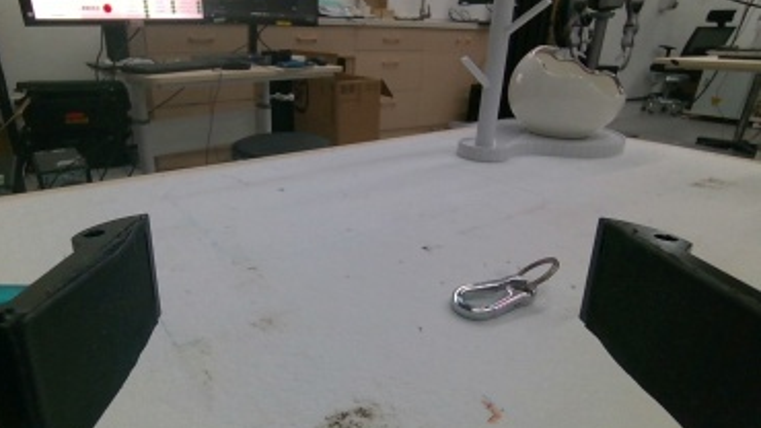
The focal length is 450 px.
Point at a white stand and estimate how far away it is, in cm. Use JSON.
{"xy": [502, 140], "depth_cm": 54.2}
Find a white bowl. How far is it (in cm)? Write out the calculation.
Position in the image: (566, 95)
Endpoints: (513, 76), (611, 121)
Apparent size = sqrt((611 - 513)**2 + (121 - 76)**2) = 108 px
Actual size ~ 12.6 cm
Distance = focal length * actual size / apparent size = 450 * 12.6 / 108 = 52.5 cm
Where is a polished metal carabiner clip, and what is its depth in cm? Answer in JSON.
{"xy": [484, 299], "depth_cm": 23.7}
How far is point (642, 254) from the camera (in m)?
0.078
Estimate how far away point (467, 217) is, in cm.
34.6
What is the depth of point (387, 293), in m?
0.242
